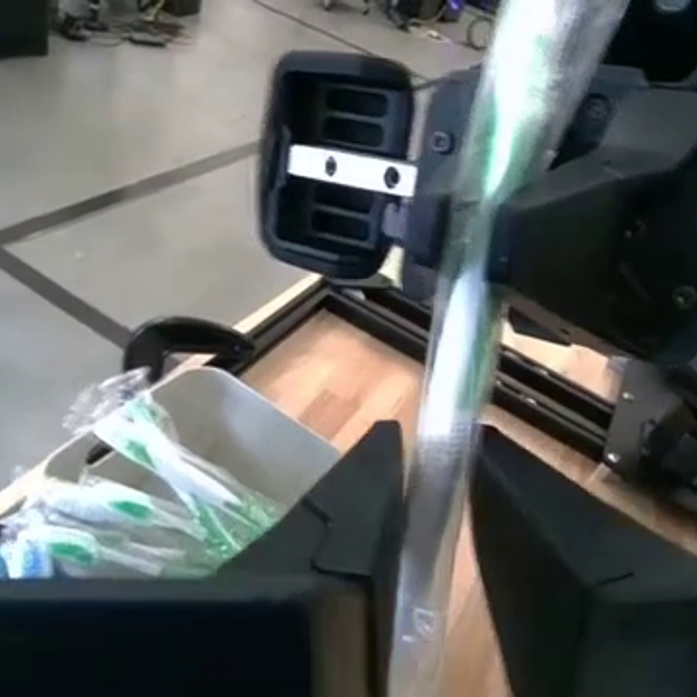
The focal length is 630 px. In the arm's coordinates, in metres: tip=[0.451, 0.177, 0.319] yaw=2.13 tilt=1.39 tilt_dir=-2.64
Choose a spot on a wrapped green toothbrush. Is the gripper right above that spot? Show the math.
Wrapped green toothbrush: pixel (473, 293)
Going straight down, the gripper lands at: (433, 463)
Gap right in the image ≈ -0.003 m
Gap up in the image ≈ 0.011 m
Image right, in the arm's axes = (cos(yaw), sin(yaw)) = (cos(2.13), sin(2.13)) = (-0.531, 0.848)
Image up, in the arm's axes = (-sin(yaw), cos(yaw)) = (-0.848, -0.531)
Move = gap right * image right + gap up * image up = -0.003 * (-0.531, 0.848) + 0.011 * (-0.848, -0.531) = (-0.008, -0.008) m
Target = tip + move = (0.451, 0.177) + (-0.008, -0.008) = (0.443, 0.169) m
Length of the move = sqrt((-0.008)^2 + (-0.008)^2) = 0.011 m
Lined up (within 0.02 m)? 0.011 < 0.02, so yes
